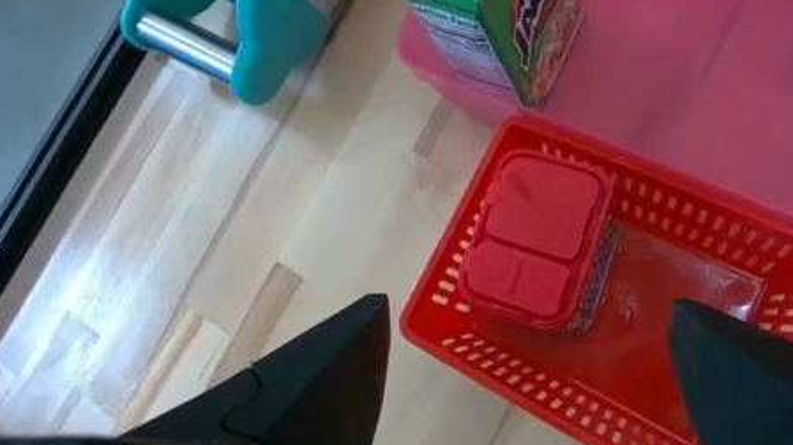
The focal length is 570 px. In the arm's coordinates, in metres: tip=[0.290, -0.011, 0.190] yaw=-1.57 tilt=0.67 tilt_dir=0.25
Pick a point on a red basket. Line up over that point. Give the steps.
Red basket: at (589, 380)
Spot straight below the gripper: (572, 367)
Error right in the picture ~ 0.008 m
Error up in the picture ~ -0.006 m
Picture right, in the arm's axes = (cos(yaw), sin(yaw)) = (cos(-1.57), sin(-1.57)) = (0.001, -1.000)
Picture up, in the arm's axes = (-sin(yaw), cos(yaw)) = (1.000, 0.001)
Move = error right * picture right + error up * picture up = 0.008 * (0.001, -1.000) + (-0.006) * (1.000, 0.001) = (-0.006, -0.008) m
Goal = tip + move = (0.290, -0.011) + (-0.006, -0.008) = (0.284, -0.019) m
Distance to move = sqrt((-0.006)**2 + (-0.008)**2) = 0.010 m
Lined up before moving (within 0.02 m)? 0.010 < 0.02, so yes
